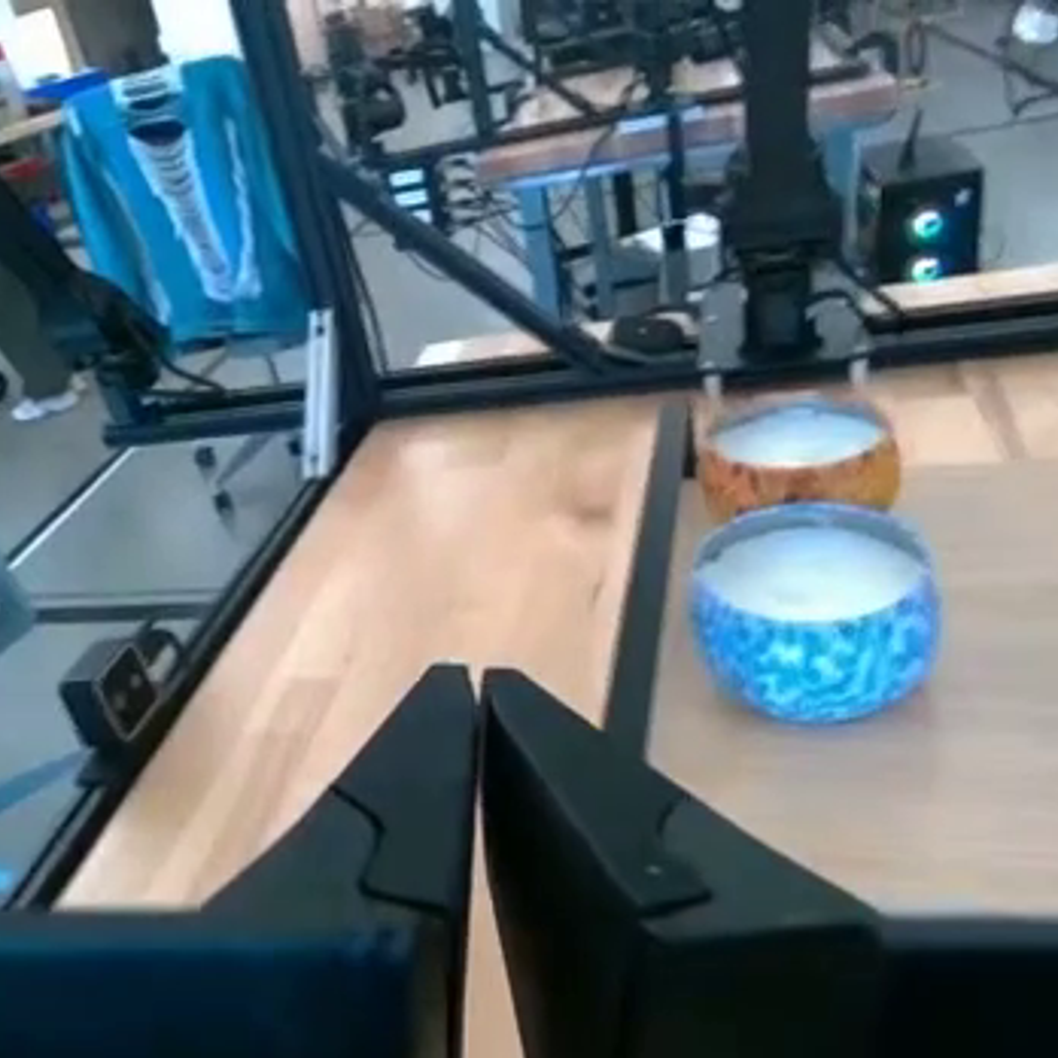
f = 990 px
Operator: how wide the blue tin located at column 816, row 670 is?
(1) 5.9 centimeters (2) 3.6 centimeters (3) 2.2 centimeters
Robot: 1
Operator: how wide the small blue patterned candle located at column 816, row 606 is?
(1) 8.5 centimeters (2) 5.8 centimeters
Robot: 2
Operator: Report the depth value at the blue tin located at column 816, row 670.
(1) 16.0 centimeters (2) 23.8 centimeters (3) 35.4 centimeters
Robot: 2
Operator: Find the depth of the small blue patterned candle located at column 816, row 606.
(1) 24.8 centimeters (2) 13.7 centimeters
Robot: 1
